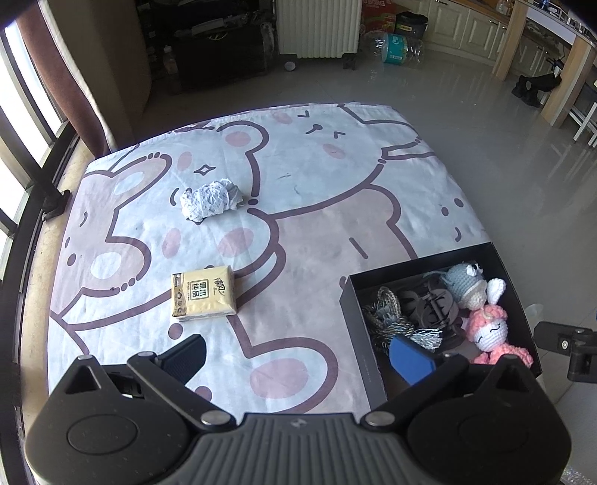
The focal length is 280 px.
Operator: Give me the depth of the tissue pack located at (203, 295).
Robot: 29.8 centimetres
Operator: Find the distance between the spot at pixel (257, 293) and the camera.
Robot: 32.5 centimetres
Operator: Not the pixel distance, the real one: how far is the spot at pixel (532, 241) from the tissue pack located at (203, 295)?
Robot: 82.4 centimetres
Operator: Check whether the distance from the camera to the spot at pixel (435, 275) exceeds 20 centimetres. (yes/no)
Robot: yes
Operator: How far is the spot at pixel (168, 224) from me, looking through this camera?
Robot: 37.6 centimetres
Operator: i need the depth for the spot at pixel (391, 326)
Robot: 27.0 centimetres
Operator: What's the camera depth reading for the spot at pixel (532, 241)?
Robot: 57.4 centimetres
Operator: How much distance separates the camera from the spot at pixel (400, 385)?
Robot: 27.3 centimetres
